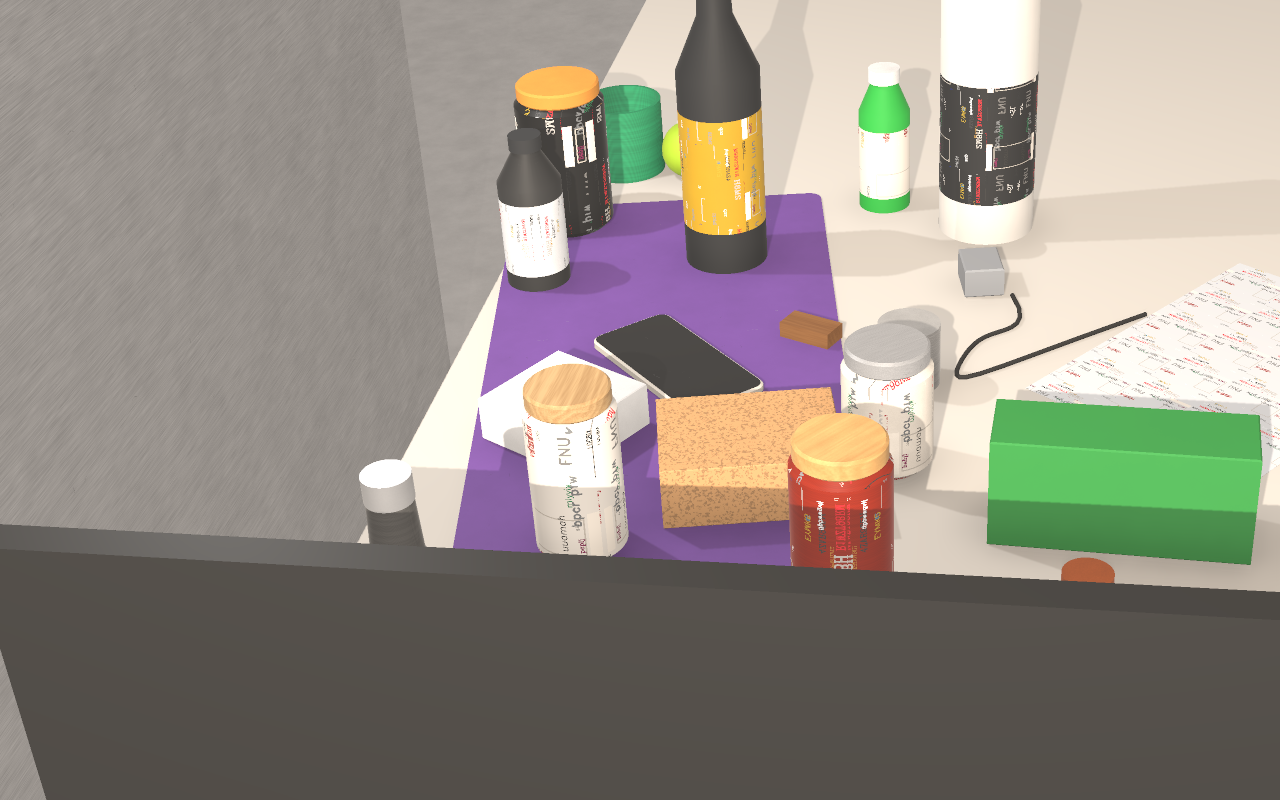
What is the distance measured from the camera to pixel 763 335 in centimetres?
166.0

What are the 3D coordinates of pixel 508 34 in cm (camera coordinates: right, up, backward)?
(-28.6, 79.5, -415.4)

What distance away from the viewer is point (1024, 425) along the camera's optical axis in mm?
1347

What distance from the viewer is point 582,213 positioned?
6.025ft

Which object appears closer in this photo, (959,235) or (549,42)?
(959,235)

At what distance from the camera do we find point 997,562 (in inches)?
53.43

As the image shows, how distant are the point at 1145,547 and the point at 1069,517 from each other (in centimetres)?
5.7

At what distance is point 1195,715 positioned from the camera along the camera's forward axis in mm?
839

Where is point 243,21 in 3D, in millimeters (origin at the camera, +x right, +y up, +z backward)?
(-422, 403, -2033)

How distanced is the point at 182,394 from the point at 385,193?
655mm

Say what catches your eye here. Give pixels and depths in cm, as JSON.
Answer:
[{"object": "box", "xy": [730, 454], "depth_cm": 140.6}, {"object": "block", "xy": [1124, 480], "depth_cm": 132.1}]

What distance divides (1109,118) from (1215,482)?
0.796m

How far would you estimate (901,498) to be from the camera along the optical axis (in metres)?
1.434

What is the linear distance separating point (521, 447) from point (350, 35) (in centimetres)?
100.4

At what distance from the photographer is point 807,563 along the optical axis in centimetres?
125.2

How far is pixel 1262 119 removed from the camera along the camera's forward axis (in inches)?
78.04

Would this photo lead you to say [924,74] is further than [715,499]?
Yes

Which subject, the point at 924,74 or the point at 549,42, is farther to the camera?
the point at 549,42
